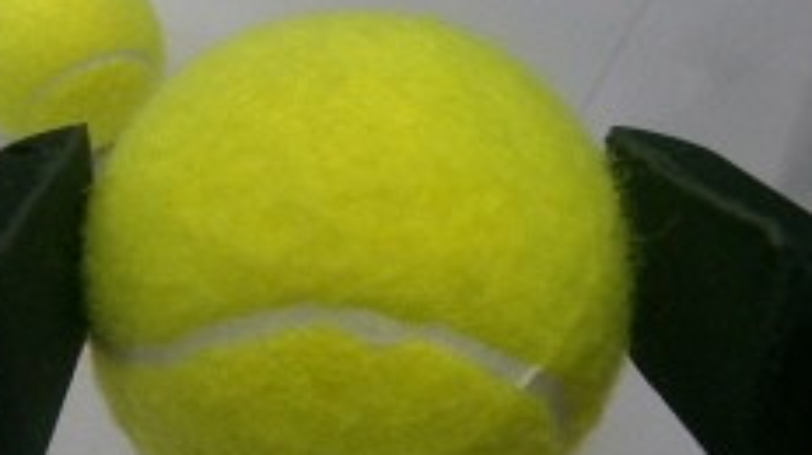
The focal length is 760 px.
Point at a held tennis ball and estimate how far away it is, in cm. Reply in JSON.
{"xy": [351, 281], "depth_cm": 8.1}
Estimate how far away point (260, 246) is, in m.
0.083
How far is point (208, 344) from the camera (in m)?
0.086
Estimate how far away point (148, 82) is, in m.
0.250
